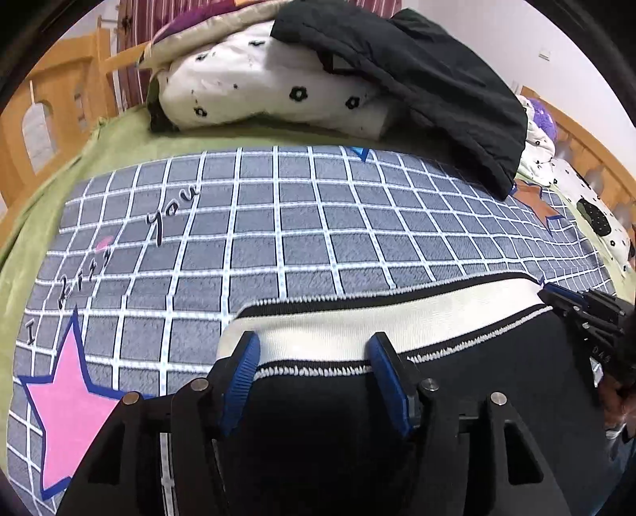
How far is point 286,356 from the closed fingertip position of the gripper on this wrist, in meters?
0.022

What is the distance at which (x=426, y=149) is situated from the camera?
1.126ft

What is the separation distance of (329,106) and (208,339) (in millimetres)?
365

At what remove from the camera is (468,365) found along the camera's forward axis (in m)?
0.111

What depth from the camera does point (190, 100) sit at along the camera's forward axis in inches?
11.16

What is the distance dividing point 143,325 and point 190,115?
0.368 m

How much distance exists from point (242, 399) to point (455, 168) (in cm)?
42.8

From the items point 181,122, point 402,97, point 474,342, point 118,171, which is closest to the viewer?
point 474,342

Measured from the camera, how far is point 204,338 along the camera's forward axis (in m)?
0.145

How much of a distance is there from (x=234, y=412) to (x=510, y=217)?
42.5cm

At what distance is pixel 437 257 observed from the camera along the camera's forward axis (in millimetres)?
211

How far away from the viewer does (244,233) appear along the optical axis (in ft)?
0.671

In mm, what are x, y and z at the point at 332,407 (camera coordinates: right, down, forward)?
(8, 60, 99)

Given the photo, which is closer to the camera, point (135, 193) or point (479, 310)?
point (479, 310)

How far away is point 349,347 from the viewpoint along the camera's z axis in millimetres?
117

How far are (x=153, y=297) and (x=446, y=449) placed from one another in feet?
0.639

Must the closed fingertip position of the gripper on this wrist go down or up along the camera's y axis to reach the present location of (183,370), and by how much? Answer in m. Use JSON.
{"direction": "down", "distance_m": 0.025}

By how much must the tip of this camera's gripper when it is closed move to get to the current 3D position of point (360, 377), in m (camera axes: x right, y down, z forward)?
(0.023, 0.014, -0.022)

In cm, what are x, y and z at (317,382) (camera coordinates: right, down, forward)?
(0.2, 5.0, 10.6)

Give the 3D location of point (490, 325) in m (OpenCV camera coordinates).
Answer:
(0.113, 0.032, 0.124)

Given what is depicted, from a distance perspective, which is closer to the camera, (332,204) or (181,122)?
(332,204)

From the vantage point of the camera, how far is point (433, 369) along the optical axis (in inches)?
4.37

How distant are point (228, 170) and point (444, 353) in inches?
10.25

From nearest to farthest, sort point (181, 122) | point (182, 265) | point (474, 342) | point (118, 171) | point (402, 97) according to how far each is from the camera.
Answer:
point (474, 342) → point (182, 265) → point (118, 171) → point (402, 97) → point (181, 122)

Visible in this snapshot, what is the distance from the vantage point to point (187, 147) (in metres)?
0.318

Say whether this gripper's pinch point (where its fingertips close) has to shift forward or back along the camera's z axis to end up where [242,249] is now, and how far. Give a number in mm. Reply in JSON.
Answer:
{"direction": "forward", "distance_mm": 63}
